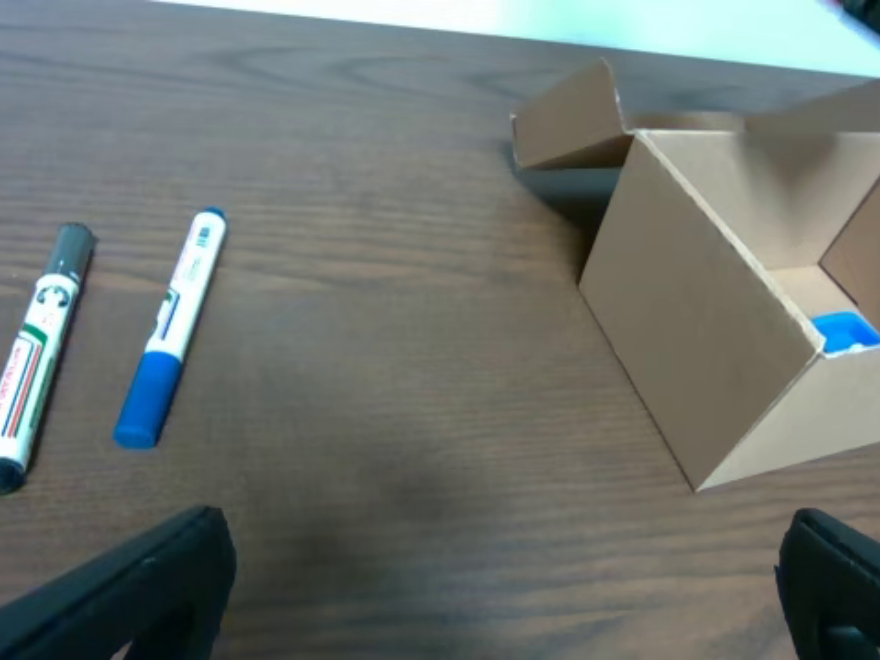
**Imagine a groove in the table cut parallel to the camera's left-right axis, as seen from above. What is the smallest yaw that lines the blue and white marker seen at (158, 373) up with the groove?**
89 deg.

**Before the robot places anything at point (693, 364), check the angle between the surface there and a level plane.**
89 deg.

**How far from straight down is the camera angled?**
43 deg.

